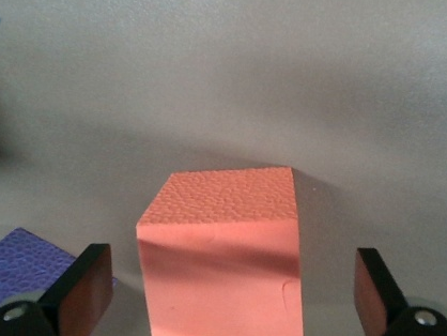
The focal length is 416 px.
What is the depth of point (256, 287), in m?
0.148
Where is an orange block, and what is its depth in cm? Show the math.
Position in the image: (219, 274)
Endpoints: (141, 270), (300, 264)
Span in the image = sqrt((300 - 141)^2 + (270 - 264)^2) = 159 px
Actual span: about 5.7 cm
Depth = focal length * actual span / span in the image = 416 * 5.7 / 159 = 14.9 cm
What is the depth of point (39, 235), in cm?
21.6
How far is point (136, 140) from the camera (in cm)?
20.5
